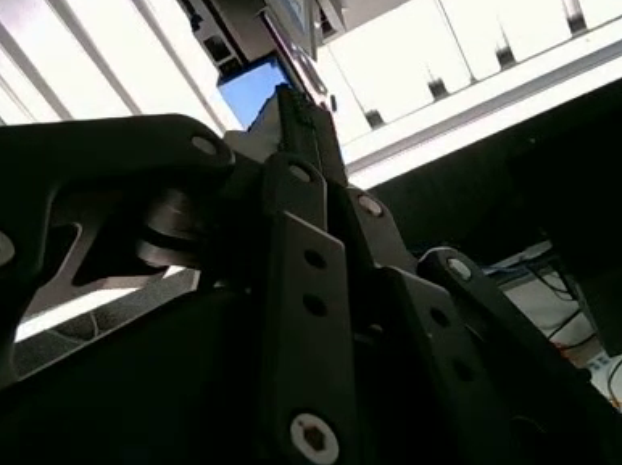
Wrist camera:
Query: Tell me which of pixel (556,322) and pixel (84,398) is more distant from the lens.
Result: Pixel (556,322)
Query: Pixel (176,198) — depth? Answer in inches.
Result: 4.2 inches
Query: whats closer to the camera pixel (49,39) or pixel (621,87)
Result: Pixel (49,39)
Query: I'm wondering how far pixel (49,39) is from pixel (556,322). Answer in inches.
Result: 52.2 inches
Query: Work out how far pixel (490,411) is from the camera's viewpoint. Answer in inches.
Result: 3.2 inches
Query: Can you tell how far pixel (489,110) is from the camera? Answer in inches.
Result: 14.8 inches
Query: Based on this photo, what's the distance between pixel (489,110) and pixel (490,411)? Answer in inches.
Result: 12.6 inches
